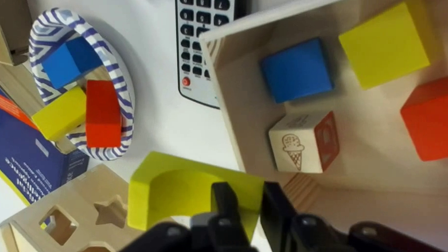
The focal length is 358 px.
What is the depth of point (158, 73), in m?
0.308
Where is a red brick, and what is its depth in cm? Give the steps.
Position in the image: (104, 114)
Edge pixels: (103, 80), (103, 148)
Size in pixels = 148 − 80 = 68 px
True size ≈ 6.5 cm
Distance = focal length × true size / size in pixels = 358 × 6.5 / 68 = 34.2 cm
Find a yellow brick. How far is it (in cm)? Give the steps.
Position in the image: (59, 114)
Edge pixels: (54, 100), (73, 128)
Size in pixels = √((73 − 54)² + (128 − 100)²) = 34 px
True size ≈ 3.6 cm
Distance = focal length × true size / size in pixels = 358 × 3.6 / 34 = 37.9 cm
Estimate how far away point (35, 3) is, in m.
0.375
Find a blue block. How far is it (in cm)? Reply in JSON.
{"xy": [297, 70], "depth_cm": 21.1}
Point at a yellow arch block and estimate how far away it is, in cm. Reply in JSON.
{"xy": [182, 184], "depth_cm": 17.9}
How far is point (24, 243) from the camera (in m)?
0.374
